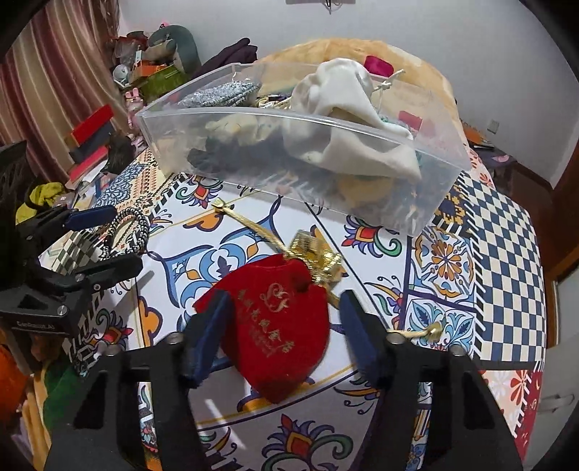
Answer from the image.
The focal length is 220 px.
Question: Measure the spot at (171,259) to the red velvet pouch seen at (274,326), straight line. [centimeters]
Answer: 9.5 centimetres

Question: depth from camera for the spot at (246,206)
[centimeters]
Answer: 17.3 centimetres

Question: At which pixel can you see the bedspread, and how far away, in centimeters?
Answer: no bedspread in view

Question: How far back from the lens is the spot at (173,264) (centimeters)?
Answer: 14.8 centimetres

